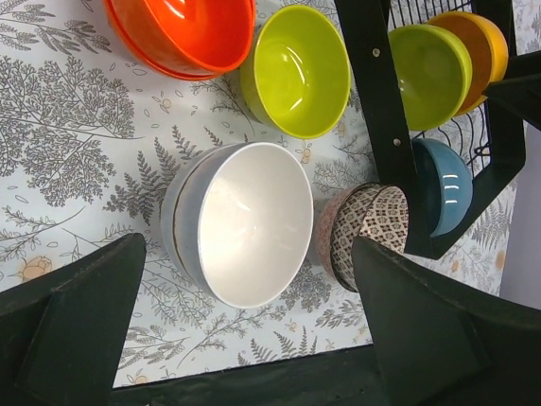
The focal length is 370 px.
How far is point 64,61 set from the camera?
9.96 inches

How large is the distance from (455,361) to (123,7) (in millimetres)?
229

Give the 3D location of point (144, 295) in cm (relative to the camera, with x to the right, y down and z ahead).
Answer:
(-10.7, 7.8, 30.9)

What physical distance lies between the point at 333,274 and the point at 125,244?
0.278 m

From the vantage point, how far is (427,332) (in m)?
0.089

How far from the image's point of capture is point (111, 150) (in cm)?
27.9

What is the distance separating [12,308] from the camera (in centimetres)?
7.1

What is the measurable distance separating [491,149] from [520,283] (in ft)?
1.054

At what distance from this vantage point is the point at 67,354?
0.281ft

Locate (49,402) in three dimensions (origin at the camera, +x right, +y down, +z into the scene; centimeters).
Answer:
(-4.9, 4.4, 7.9)

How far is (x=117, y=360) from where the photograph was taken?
0.393 feet

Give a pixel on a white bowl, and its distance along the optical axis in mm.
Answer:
(249,222), 315 mm

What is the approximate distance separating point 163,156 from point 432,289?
0.257 m

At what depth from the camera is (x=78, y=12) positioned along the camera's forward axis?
0.254m

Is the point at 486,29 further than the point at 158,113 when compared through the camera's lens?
Yes

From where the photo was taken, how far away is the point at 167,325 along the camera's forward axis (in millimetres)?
326

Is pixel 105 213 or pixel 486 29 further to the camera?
pixel 486 29

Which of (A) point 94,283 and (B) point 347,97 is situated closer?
(A) point 94,283
